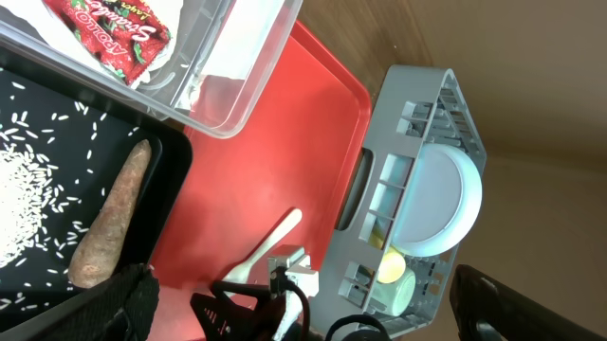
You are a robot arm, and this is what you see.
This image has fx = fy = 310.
Which one is deeper in the image, the spot at 578,151 or the spot at 94,263?
A) the spot at 578,151
B) the spot at 94,263
=> A
From the camera, how far is the spot at 510,26?
A) 15.2 cm
B) 50.6 cm
C) 27.8 cm
=> B
The spot at 327,217 — depth?
A) 16.8 cm
B) 50.0 cm
C) 29.0 cm
D) 9.7 cm
=> B
Please report the distance between the lens and the spot at 422,210.
A) 45.0 cm
B) 29.1 cm
=> A
I'd like to know the distance between the spot at 327,217 and the spot at 510,26.
A) 24.6 cm
B) 44.0 cm
=> B
